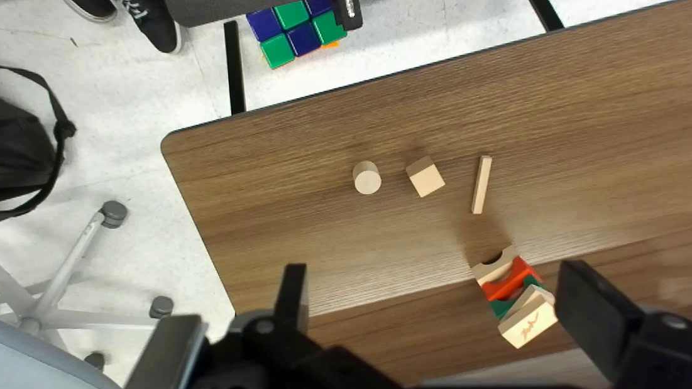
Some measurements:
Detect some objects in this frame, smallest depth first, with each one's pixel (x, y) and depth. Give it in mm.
wooden cube block: [533, 312], 499 mm
wooden cube block: [423, 175], 509 mm
wooden rectangular block: [481, 185], 540 mm
green block: [500, 308], 552 mm
red block: [504, 289], 558 mm
green block: [325, 25], 960 mm
green and blue cube: [285, 32], 962 mm
green block: [276, 50], 982 mm

